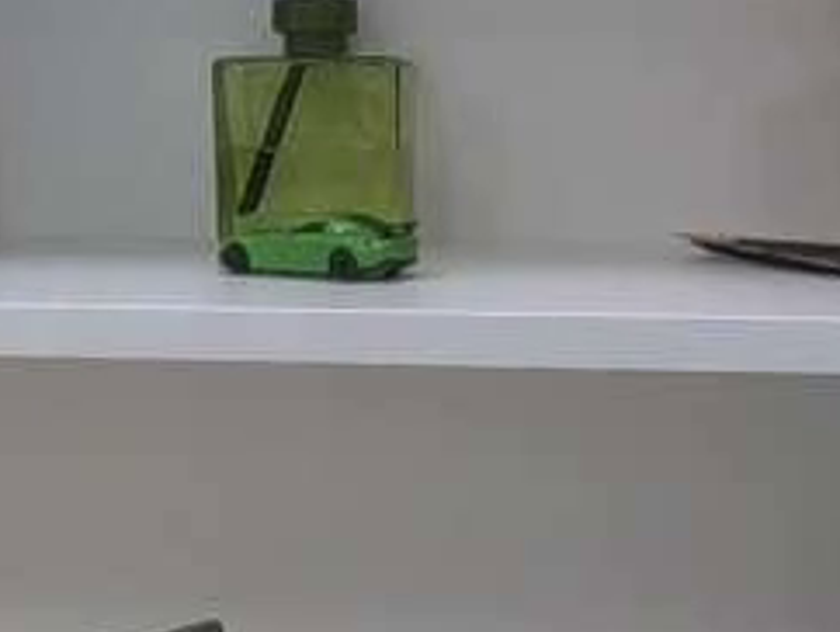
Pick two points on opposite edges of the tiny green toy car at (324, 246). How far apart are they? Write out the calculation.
Real span ≈ 7.6 cm
Edge pixels: (223, 246), (414, 246)
Span in the image = 414 − 223 = 191 px
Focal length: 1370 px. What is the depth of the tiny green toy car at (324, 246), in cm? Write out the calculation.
Depth = focal length × real span / span in the image = 1370 × 7.6 / 191 = 54.5 cm
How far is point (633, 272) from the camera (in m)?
0.550
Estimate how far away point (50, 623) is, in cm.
73.2
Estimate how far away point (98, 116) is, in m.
0.682
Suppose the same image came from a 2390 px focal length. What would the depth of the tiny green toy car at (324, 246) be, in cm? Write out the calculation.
Depth = focal length × real span / span in the image = 2390 × 7.6 / 191 = 95.1 cm
